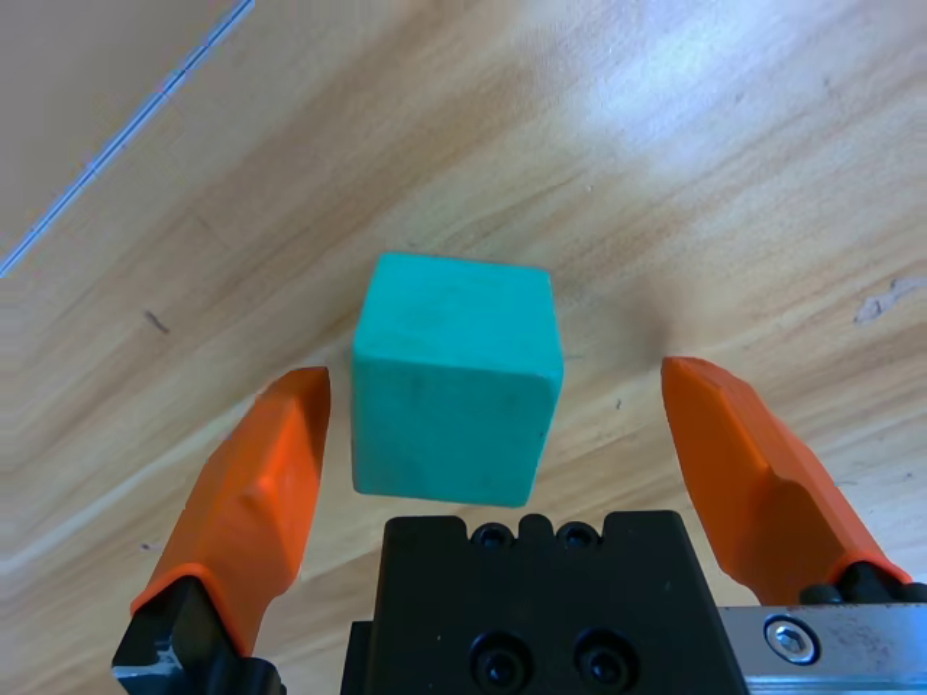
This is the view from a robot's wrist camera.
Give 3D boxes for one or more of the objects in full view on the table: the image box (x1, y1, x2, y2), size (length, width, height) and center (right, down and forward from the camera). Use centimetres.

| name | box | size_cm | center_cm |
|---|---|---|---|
| teal cube | [352, 253, 563, 507] | [4.0, 3.9, 4.1] | [-0.3, 0.5, 13.2] |

